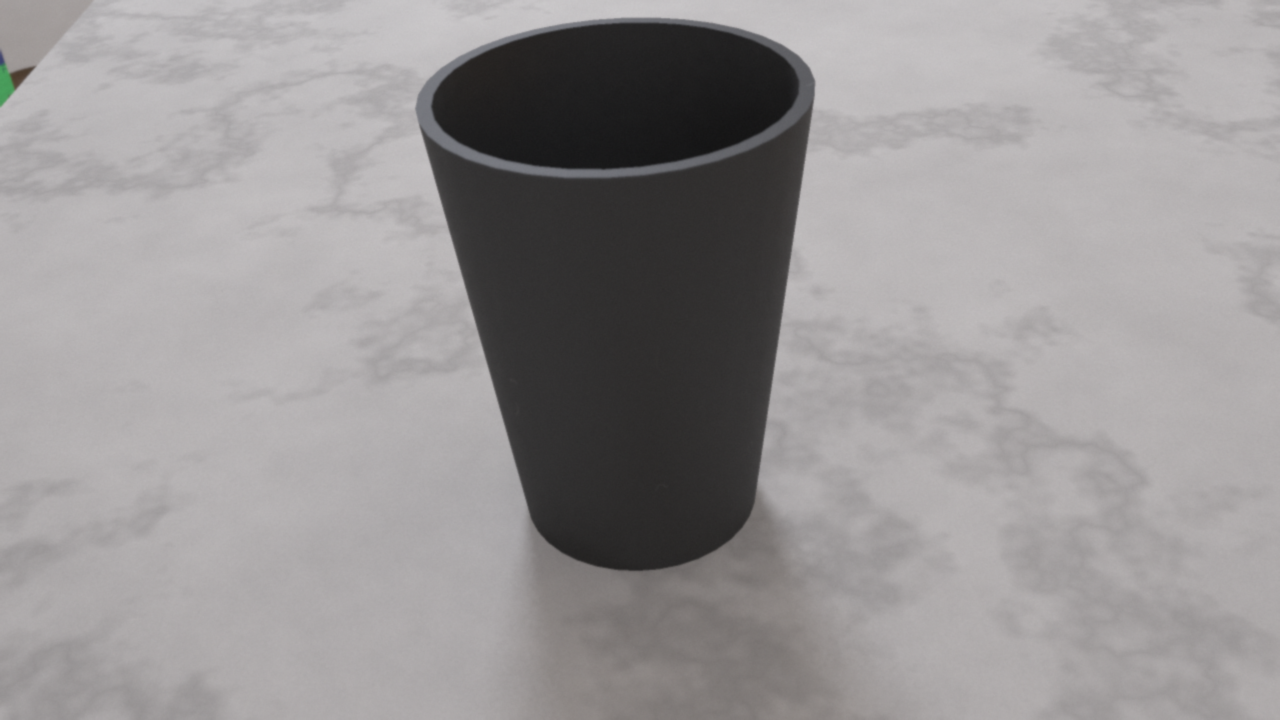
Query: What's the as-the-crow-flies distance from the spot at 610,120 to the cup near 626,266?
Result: approximately 2.7 in
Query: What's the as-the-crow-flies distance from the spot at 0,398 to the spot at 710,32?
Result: approximately 8.6 in
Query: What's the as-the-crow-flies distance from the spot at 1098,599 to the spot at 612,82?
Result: approximately 5.9 in
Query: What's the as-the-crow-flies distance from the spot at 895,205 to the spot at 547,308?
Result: approximately 8.1 in
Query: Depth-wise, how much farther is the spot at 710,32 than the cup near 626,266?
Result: approximately 1.7 in
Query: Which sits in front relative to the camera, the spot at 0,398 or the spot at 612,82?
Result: the spot at 612,82
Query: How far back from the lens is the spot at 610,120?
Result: approximately 11.5 in
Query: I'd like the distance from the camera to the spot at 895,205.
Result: approximately 16.6 in
